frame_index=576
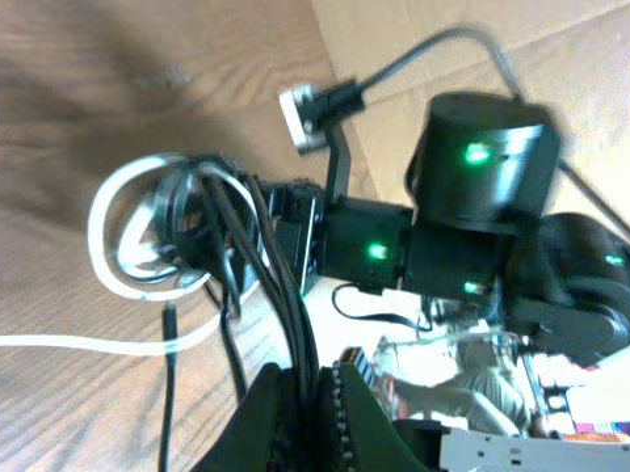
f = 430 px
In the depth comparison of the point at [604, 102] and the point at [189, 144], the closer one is the point at [189, 144].
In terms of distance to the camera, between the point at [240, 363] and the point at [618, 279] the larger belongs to the point at [240, 363].
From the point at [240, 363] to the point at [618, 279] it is 0.338 meters.
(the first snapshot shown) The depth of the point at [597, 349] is 0.225 meters.
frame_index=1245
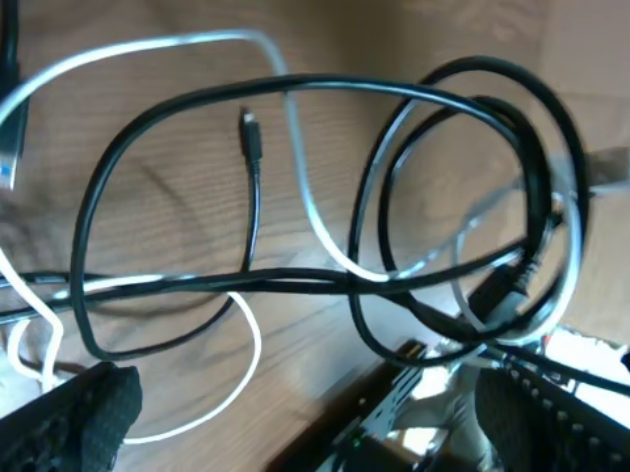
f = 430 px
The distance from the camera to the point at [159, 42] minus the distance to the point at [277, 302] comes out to -0.123 meters.
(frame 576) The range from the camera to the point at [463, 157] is 0.210 meters.
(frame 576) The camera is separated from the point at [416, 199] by 0.240 meters.
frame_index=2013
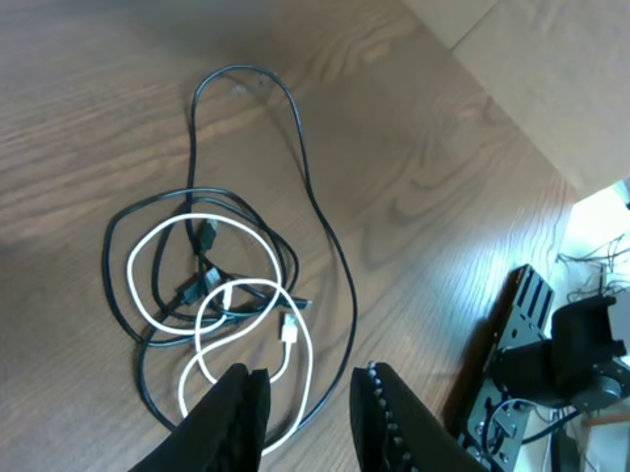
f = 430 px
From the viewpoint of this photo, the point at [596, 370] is 0.371 meters away.
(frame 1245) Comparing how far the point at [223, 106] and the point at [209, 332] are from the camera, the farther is the point at [209, 332].
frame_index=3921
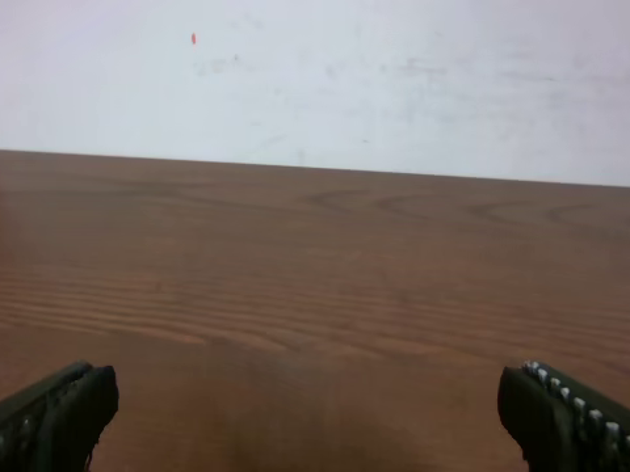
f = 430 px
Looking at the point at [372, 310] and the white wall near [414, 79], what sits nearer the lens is the point at [372, 310].
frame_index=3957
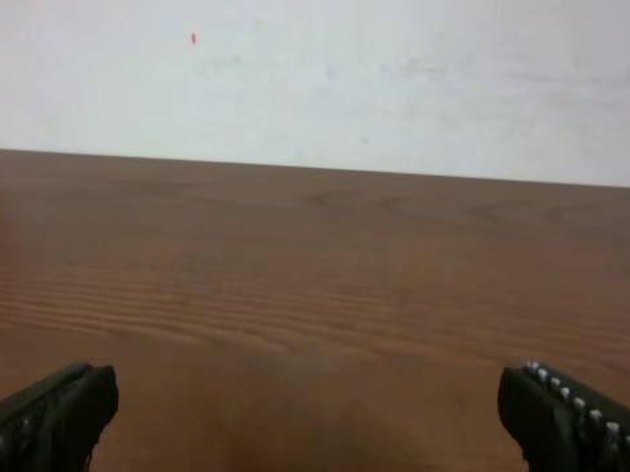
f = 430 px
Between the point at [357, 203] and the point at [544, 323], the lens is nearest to the point at [544, 323].
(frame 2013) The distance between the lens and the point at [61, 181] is 0.354 meters.
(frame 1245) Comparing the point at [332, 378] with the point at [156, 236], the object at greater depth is the point at [332, 378].
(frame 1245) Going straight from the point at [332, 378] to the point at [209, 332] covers 0.193 meters.
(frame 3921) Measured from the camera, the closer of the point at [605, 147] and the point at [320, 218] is the point at [320, 218].
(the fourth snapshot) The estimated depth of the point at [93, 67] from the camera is 0.564 meters.
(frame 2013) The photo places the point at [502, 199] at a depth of 0.703 meters.
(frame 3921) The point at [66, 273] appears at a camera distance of 0.388 meters.
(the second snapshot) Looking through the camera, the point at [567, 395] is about 0.077 meters away.
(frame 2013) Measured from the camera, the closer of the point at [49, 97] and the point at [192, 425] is the point at [192, 425].
